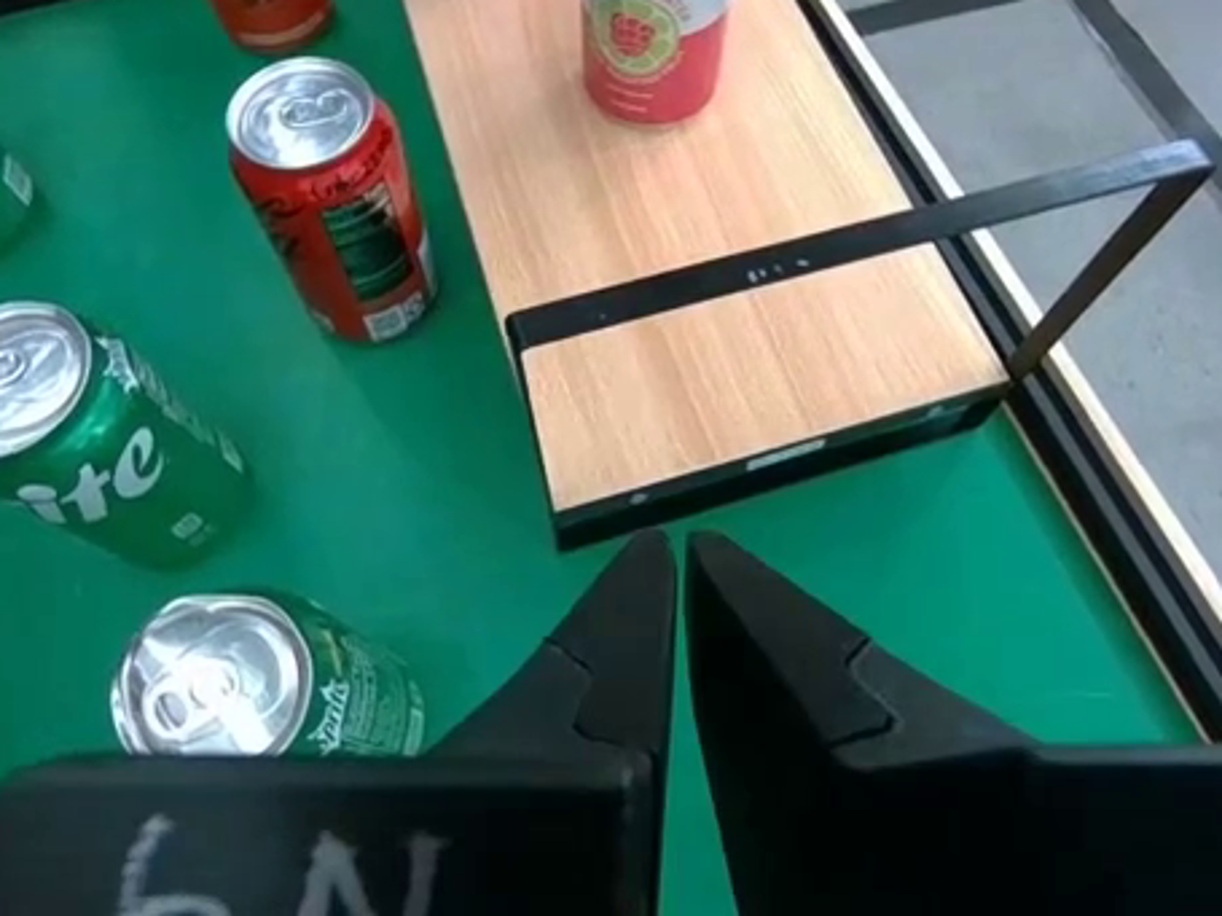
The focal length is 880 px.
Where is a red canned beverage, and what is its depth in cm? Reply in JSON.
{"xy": [320, 159], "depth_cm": 31.5}
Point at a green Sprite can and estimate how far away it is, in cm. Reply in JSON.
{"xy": [57, 420], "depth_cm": 27.1}
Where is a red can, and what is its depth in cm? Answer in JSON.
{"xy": [259, 6], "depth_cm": 46.5}
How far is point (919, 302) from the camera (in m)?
0.37
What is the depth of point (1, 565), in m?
0.38
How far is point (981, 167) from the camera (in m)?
1.49
